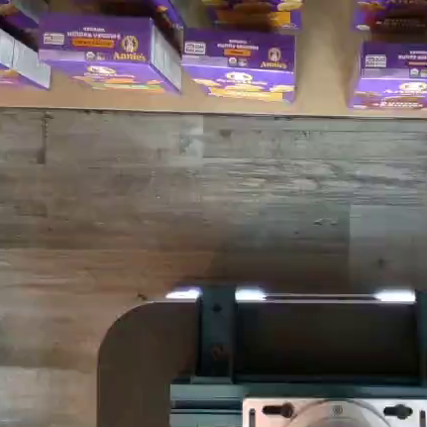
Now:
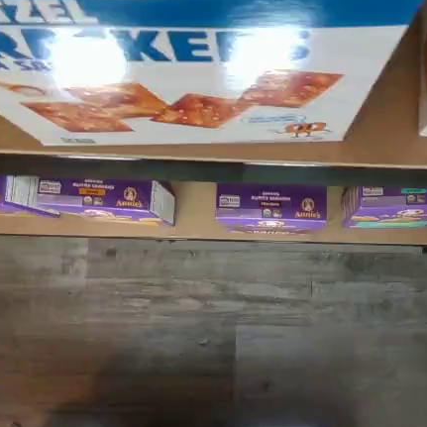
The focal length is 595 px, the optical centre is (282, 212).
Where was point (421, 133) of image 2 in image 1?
out of view
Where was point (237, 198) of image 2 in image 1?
[383, 58]
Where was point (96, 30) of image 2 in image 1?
out of view
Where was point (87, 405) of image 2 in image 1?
[208, 279]
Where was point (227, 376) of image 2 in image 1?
[341, 254]
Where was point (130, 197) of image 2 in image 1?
[274, 58]
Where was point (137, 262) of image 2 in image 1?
[251, 142]
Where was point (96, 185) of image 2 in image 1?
[241, 46]
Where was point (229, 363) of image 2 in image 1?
[343, 240]
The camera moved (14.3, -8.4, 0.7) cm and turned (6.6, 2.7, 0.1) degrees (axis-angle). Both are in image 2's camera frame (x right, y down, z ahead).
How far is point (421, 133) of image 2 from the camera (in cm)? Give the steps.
In image 1: out of view, so can't triangulate
Depth by eye ~ 28.4 cm
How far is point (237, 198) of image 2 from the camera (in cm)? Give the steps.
In image 1: (383, 58)
Lens distortion: small
Corrected for the turn = (383, 58) rotated by (-6.6, -2.7, -0.1) degrees = (352, 130)
Shift in x = 352 - 237 = 115 px
Pixels from centre = 352 - 282 = 70 px
Depth = (focal length * move right - pixels from centre * move ahead) / shift = (595 * 14.3 - 70 * 0.7) / 115 = (8508.5 - 49) / 115 = 8459.5 / 115 = 73.6 cm
